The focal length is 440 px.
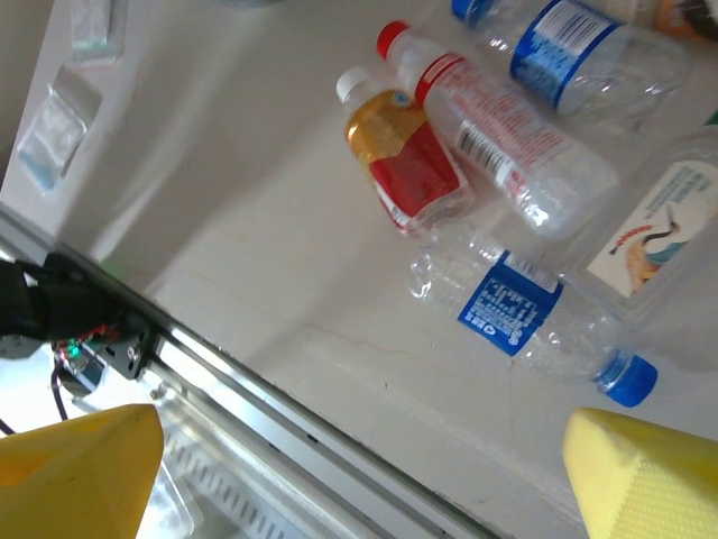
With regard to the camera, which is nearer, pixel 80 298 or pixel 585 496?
pixel 585 496

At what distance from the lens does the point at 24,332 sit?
39.6 cm

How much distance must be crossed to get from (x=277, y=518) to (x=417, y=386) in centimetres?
18.3

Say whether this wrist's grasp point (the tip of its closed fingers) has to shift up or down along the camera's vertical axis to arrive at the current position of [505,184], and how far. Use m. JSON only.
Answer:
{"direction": "up", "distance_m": 0.086}

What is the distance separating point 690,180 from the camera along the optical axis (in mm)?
224

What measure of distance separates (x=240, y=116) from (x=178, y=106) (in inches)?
3.37

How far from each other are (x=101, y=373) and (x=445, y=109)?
0.464 m

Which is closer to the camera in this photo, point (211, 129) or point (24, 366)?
point (211, 129)

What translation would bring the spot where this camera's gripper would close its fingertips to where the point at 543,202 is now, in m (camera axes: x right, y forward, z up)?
(0.106, 0.159, 0.072)

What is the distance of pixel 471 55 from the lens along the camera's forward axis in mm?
320

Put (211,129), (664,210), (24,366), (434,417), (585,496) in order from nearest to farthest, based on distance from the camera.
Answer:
(585,496) → (664,210) → (434,417) → (211,129) → (24,366)

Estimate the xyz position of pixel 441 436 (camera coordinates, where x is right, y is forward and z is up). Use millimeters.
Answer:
(64, 331, -126)

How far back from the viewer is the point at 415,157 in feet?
0.948

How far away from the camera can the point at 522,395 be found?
0.309 m

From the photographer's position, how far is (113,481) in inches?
3.04

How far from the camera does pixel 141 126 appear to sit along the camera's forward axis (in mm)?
481

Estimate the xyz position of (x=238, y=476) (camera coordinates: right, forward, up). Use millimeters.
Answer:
(-111, 409, -193)

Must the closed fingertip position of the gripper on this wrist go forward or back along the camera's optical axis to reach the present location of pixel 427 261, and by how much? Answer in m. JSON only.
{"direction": "forward", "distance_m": 0.185}

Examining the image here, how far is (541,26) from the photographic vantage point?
0.855 feet

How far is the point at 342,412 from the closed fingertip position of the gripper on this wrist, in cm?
28.5

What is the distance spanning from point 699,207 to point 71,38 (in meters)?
0.663

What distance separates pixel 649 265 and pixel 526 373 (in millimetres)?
113

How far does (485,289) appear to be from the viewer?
26.4 centimetres

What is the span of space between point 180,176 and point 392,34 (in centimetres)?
25.7

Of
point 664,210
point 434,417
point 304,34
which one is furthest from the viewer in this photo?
point 304,34

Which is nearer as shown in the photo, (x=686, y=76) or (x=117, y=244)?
(x=686, y=76)

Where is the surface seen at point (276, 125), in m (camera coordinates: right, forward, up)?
(-0.074, 0.405, 0.133)
